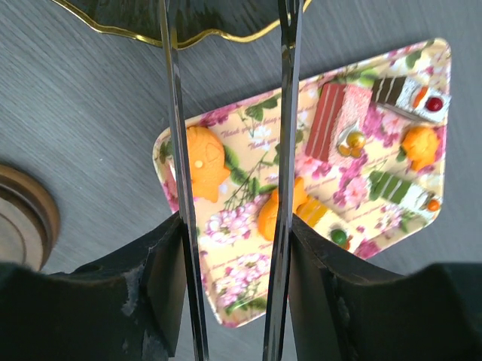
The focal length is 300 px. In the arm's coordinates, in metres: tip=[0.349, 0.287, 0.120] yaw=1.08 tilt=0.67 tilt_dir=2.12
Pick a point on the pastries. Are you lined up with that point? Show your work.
Pastries: at (202, 162)
Spot straight below the gripper: (197, 173)
Gap right in the image ≈ 0.003 m
Gap up in the image ≈ 0.009 m
Image right, in the arm's axes = (cos(yaw), sin(yaw)) = (cos(1.08), sin(1.08)) = (0.471, 0.882)
Image up, in the arm's axes = (-sin(yaw), cos(yaw)) = (-0.882, 0.471)
Move = gap right × image right + gap up × image up = 0.003 × (0.471, 0.882) + 0.009 × (-0.882, 0.471) = (-0.007, 0.007) m
Target = tip + move = (0.349, 0.287) + (-0.007, 0.007) = (0.342, 0.294) m
Distance to move = √((-0.007)² + 0.007²) = 0.010 m
Lined up (within 0.02 m)? 0.010 < 0.02, so yes
